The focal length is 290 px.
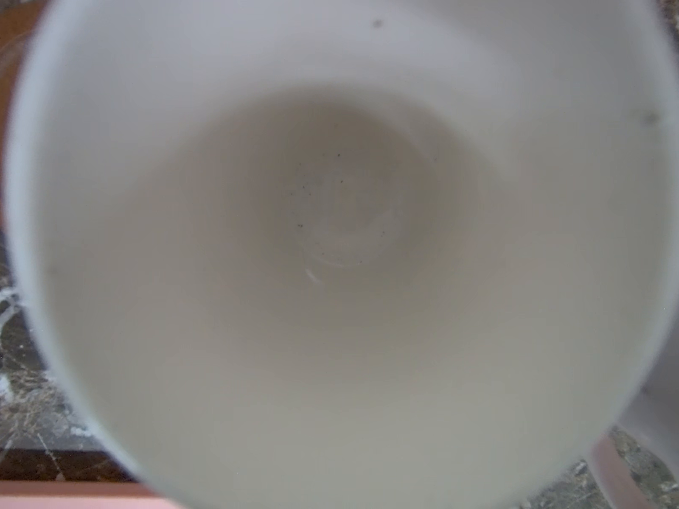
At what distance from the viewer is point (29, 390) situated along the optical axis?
157 mm

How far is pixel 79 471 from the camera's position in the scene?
6.60 inches

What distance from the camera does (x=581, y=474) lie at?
0.195 metres

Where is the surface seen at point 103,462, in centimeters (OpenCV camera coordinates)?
(-13.8, 11.4, 16.8)

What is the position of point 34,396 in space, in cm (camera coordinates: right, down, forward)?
(-16.7, 7.3, 15.8)

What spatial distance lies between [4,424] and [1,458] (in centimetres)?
2.1

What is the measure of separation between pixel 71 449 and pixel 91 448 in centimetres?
1.1

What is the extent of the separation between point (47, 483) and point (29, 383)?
0.173 ft

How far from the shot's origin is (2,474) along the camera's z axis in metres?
0.164

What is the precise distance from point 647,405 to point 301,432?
3.26 inches

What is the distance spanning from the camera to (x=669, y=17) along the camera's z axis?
0.148 m

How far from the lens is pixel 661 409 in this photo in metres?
0.066

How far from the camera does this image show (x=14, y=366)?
0.155 metres

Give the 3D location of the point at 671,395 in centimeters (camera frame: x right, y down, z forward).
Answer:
(7.4, 2.9, 6.3)

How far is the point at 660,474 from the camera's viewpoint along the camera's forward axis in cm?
20.0

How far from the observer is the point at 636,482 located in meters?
0.200
